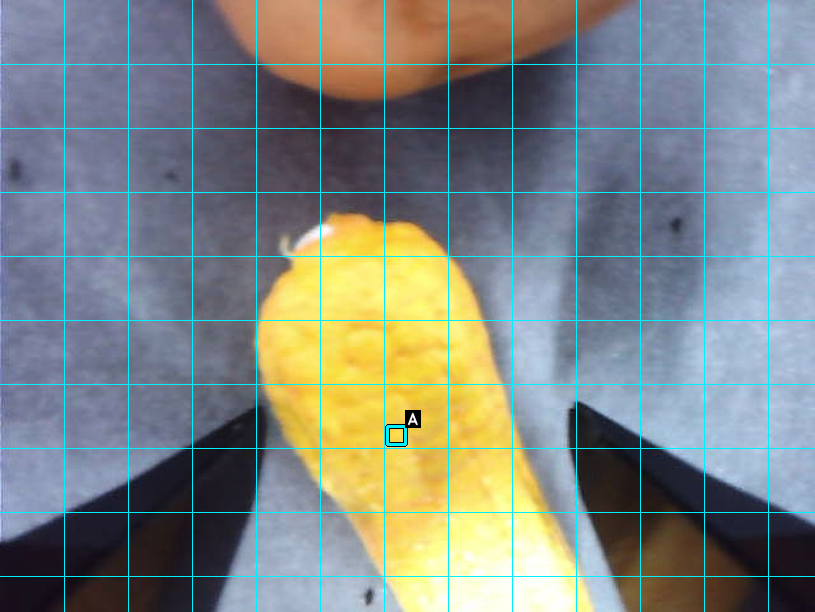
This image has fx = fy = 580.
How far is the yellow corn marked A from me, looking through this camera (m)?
0.099
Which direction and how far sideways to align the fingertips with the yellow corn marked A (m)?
0.003 left
